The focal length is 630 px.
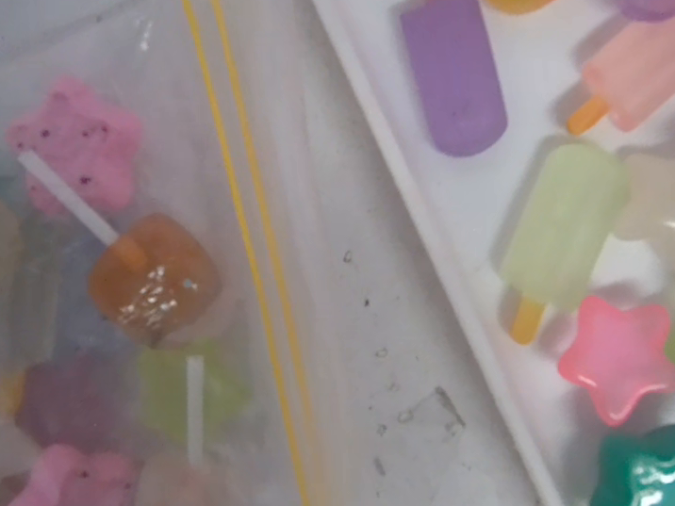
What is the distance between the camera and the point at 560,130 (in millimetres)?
117

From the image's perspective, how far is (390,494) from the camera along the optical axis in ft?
0.406

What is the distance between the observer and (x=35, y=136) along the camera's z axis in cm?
11.7

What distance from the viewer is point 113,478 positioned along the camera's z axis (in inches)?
4.80

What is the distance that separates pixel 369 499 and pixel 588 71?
0.087 metres

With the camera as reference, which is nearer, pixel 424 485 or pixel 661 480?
pixel 661 480

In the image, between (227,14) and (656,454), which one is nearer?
(656,454)

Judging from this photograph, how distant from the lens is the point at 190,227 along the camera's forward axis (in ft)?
0.411

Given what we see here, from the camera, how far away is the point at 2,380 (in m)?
0.121

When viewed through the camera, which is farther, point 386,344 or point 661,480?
point 386,344

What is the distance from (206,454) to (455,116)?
0.252 feet

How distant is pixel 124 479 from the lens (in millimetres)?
122

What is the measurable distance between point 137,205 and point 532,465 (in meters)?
0.086

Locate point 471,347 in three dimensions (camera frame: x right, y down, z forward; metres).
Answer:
(0.026, 0.017, 0.122)

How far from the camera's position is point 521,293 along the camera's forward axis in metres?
0.116

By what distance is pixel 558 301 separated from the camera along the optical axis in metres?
0.115

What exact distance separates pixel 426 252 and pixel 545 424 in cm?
3.7

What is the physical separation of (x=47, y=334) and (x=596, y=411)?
0.103 metres

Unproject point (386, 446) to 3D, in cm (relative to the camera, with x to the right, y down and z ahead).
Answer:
(1.0, 3.6, 12.4)

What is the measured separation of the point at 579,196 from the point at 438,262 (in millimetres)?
28

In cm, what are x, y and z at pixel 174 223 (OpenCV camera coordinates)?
(-3.1, -0.5, 12.3)
